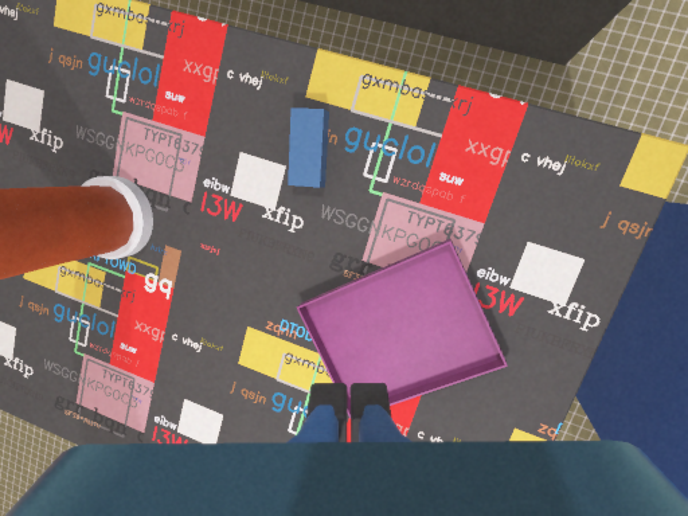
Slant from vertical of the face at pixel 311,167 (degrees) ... 90°
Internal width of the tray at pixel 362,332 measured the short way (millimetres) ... 124 millimeters
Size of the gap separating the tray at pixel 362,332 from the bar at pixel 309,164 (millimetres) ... 96 millimeters
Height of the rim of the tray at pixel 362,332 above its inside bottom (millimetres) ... 17 millimeters
